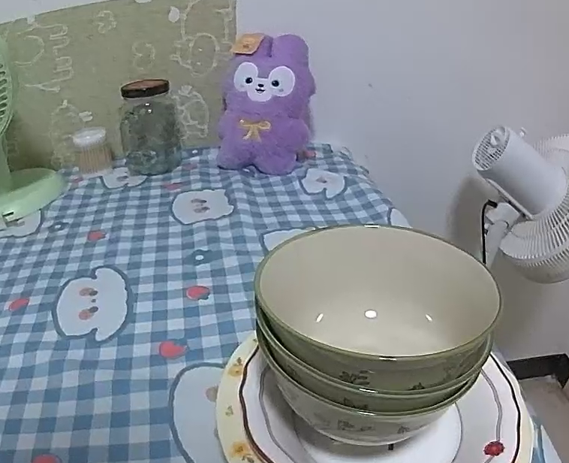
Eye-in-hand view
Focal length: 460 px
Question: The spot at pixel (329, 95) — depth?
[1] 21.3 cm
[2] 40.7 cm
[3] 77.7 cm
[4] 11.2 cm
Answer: 3

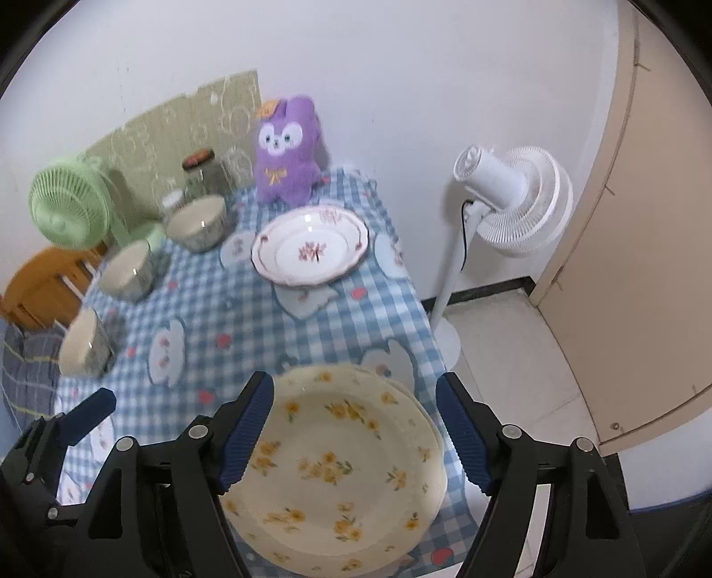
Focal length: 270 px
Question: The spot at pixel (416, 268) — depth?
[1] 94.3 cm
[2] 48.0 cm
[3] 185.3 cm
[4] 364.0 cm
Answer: 1

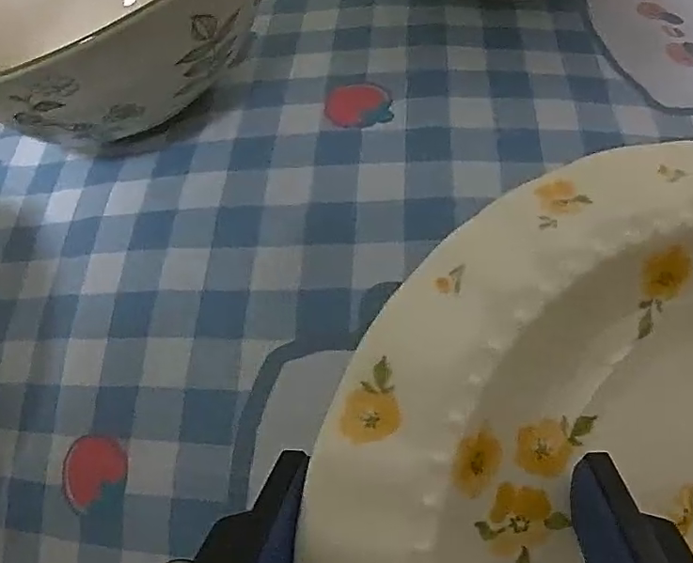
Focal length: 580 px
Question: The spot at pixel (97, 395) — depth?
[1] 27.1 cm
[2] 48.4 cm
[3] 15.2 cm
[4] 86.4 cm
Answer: 3

